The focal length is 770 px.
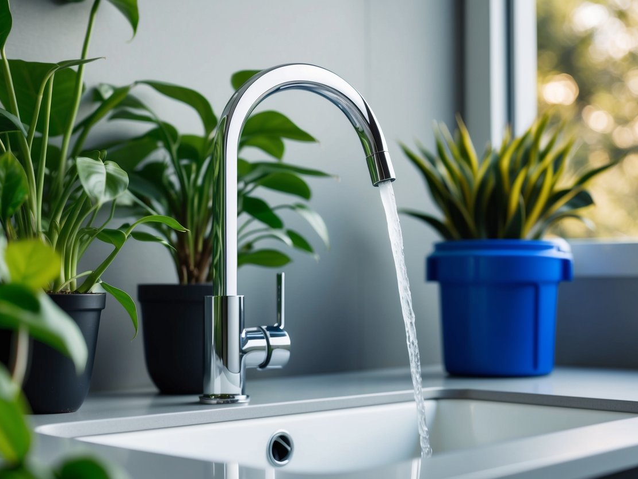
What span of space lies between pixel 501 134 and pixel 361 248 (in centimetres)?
40

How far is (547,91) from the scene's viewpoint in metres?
1.90

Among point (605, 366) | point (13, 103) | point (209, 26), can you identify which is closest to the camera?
point (13, 103)

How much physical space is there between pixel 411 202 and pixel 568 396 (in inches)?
20.7

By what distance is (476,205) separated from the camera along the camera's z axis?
1146 mm

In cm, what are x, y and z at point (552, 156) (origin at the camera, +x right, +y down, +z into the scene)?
(34, -12, 114)

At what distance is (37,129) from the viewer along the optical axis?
84 centimetres

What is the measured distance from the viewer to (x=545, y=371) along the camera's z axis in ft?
3.64

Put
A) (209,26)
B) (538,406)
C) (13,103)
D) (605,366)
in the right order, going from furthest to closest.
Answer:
(605,366) → (209,26) → (538,406) → (13,103)

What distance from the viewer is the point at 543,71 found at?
177 cm

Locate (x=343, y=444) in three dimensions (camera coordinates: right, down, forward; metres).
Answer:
(0.03, 0.23, 0.85)

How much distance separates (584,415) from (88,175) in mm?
588

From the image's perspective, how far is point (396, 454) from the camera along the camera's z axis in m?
0.91

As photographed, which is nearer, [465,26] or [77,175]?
[77,175]

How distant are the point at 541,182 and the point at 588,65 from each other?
0.82 m

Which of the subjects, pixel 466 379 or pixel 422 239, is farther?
pixel 422 239

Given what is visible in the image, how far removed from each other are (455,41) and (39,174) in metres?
0.93

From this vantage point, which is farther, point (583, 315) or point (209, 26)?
point (583, 315)

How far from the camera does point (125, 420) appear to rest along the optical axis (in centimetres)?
71

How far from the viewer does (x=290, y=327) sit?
112 centimetres

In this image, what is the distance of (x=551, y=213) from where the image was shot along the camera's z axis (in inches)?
45.4

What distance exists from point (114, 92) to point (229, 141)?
0.55 ft

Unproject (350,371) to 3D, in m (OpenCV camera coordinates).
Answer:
(0.05, 0.21, 1.20)
